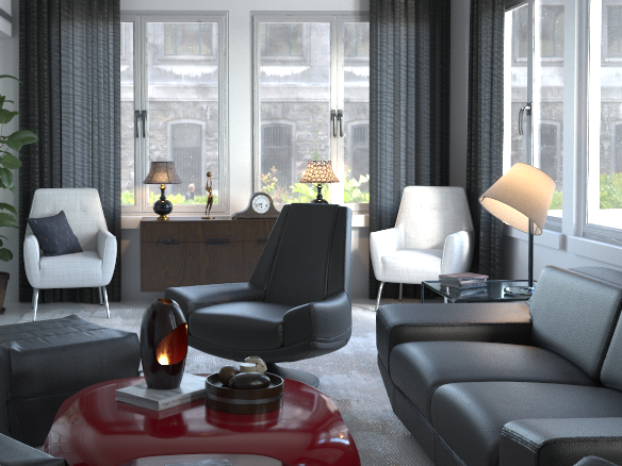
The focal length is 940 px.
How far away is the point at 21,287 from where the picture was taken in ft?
21.6

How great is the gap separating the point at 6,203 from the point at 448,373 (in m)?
3.95

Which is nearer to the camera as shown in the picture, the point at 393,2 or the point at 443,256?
the point at 443,256

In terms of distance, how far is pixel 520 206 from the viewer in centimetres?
431

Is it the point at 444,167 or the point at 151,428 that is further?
the point at 444,167

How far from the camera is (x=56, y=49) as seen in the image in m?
6.44

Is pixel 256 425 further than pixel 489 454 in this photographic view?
Yes

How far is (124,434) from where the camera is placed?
8.70 feet

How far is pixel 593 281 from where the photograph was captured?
3.44 meters

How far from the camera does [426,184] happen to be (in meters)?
6.85

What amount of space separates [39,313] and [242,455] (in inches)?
128

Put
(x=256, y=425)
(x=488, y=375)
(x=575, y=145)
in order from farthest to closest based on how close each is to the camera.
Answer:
(x=575, y=145) → (x=488, y=375) → (x=256, y=425)

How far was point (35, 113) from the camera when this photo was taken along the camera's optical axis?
21.1 feet

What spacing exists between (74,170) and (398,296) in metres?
2.49

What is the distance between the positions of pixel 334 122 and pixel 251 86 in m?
0.65

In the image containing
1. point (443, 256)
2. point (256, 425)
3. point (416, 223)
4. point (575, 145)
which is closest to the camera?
point (256, 425)

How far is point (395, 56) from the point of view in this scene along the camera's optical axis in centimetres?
674

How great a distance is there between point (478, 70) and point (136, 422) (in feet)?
14.6

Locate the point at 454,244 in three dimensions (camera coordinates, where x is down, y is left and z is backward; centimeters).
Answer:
(7, -91, -612)

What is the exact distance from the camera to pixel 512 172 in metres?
4.42

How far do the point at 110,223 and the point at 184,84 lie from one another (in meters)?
1.14

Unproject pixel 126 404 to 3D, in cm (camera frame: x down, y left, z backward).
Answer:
(53, 57, -291)

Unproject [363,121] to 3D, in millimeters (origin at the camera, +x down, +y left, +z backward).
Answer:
(-815, -382, -6922)
